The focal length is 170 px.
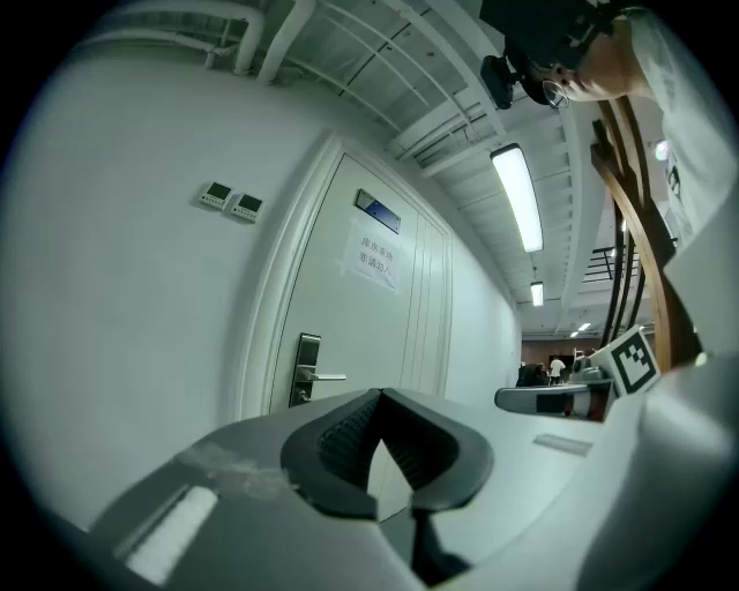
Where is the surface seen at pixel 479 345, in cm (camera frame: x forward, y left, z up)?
(144.2, -99.7, -44.9)

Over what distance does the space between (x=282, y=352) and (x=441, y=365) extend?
0.916 metres

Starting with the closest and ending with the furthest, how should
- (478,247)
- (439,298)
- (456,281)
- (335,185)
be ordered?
1. (335,185)
2. (439,298)
3. (456,281)
4. (478,247)

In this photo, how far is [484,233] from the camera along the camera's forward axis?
1668 mm

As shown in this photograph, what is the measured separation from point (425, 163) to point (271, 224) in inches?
50.70

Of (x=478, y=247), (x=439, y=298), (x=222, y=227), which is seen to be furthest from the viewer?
(x=478, y=247)

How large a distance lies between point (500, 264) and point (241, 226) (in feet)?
8.923

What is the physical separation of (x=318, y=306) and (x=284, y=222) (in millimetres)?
309

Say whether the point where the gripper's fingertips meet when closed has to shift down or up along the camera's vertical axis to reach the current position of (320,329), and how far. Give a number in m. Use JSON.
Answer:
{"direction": "down", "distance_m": 0.059}

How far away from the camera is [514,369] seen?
8.356 ft

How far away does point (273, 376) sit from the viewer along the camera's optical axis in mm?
472

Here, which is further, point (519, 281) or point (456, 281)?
point (519, 281)

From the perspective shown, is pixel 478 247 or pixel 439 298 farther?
pixel 478 247

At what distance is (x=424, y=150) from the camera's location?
106.8 cm

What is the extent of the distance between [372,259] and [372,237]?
0.354 ft

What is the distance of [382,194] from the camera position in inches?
33.59

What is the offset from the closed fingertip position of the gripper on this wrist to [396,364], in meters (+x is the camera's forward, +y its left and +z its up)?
(0.686, -0.108, -0.265)

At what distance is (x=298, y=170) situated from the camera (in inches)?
22.02

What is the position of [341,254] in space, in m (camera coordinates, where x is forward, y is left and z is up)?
(0.670, 0.123, 0.170)

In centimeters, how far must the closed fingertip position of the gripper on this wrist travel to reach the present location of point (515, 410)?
16.1

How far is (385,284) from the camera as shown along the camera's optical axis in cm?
79.9

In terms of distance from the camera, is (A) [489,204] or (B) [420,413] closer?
(B) [420,413]

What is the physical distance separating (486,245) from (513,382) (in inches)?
103.37

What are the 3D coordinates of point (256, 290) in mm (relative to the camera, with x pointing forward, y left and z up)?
(454, 336, 21)

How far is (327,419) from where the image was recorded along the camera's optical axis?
0.067m

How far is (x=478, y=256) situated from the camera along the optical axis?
1.649 metres

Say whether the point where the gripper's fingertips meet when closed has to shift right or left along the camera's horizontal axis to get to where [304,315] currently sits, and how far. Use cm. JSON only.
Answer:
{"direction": "left", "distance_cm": 23.6}
